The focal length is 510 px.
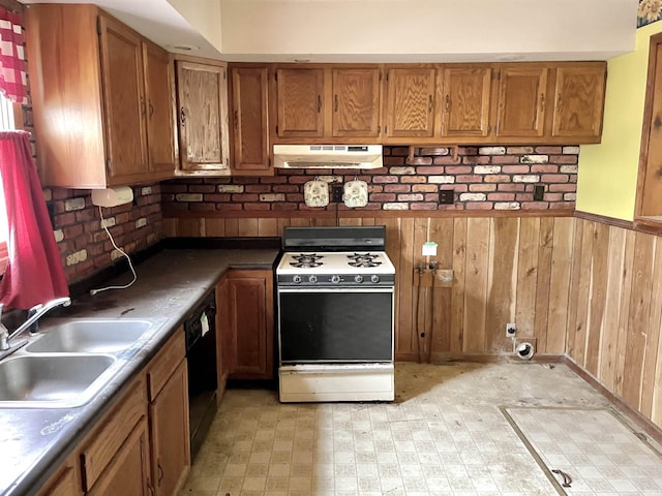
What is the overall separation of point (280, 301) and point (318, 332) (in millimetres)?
308

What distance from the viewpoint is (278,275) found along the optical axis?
3.22 m

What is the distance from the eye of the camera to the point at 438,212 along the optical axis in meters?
3.86

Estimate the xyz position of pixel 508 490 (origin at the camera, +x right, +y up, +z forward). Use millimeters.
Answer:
(852, -1165, 2459)

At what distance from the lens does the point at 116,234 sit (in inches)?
120

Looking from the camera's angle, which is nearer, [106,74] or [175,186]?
[106,74]

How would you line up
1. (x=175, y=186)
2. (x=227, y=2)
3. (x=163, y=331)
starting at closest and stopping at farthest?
(x=163, y=331) → (x=227, y=2) → (x=175, y=186)

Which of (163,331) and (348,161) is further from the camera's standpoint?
(348,161)

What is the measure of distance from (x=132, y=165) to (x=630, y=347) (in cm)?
305

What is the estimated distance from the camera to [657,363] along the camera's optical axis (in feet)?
9.39

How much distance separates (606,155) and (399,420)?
2.21 meters

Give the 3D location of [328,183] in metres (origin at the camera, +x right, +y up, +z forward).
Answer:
(-0.02, 0.48, 3.82)

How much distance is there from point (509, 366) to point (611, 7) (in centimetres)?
252

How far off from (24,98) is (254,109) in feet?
5.02

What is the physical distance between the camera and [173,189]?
3852mm

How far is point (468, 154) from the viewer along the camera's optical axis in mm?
3803

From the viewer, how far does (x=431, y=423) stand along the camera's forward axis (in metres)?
3.09

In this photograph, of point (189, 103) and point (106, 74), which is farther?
point (189, 103)

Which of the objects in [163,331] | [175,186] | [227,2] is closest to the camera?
[163,331]

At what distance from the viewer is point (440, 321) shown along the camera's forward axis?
3984 millimetres

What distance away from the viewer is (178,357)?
2.27 metres

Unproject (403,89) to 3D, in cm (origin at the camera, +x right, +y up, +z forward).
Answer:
(48, 105, 339)

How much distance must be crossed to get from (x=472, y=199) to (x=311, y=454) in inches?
85.7
